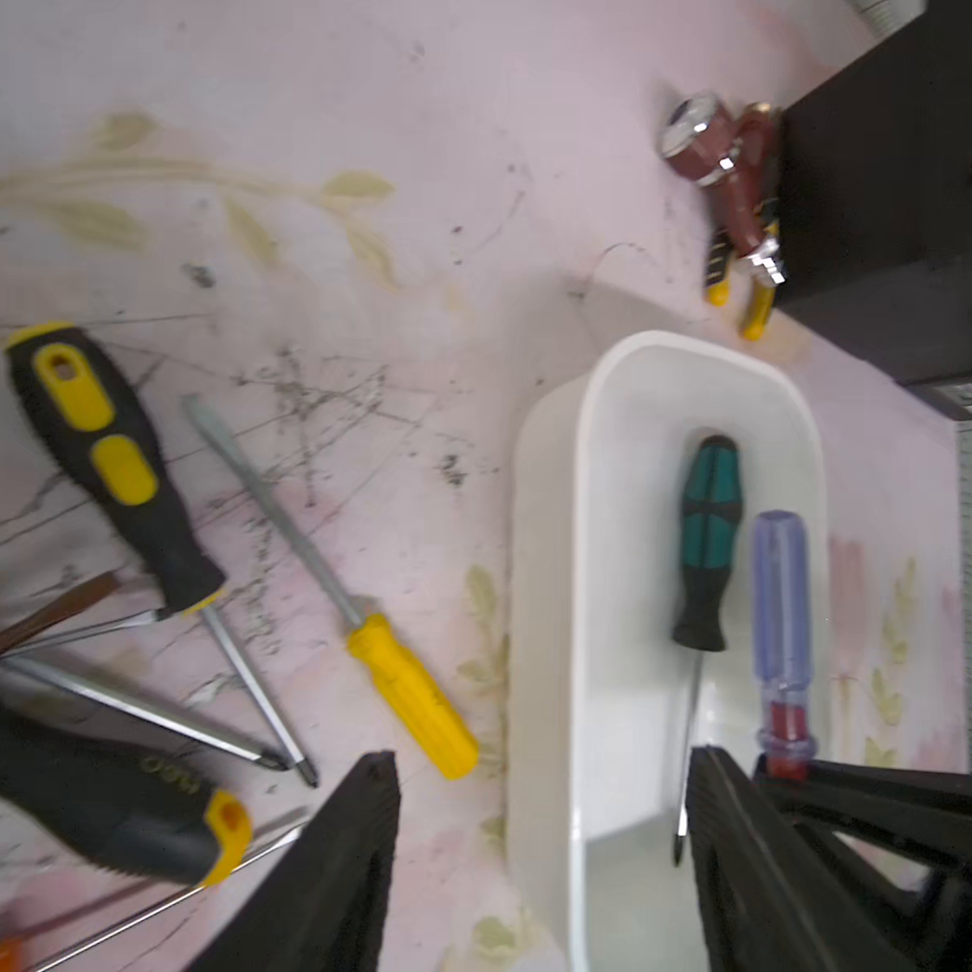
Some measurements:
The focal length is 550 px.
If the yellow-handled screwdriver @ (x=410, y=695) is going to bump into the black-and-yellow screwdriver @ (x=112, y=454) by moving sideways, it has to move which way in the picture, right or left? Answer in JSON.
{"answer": "left"}
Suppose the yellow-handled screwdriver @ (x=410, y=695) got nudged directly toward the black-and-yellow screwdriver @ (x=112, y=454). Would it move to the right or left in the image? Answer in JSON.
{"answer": "left"}
